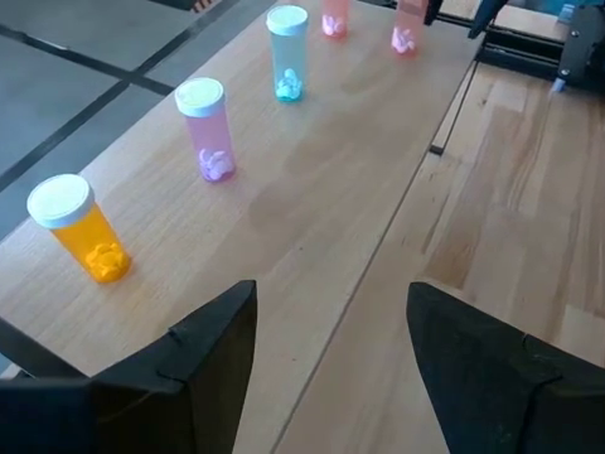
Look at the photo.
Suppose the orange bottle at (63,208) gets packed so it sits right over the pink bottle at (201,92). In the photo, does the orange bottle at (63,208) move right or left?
right
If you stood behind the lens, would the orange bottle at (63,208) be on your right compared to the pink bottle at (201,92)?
no
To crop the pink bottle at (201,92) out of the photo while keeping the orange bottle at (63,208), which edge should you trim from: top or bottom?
top
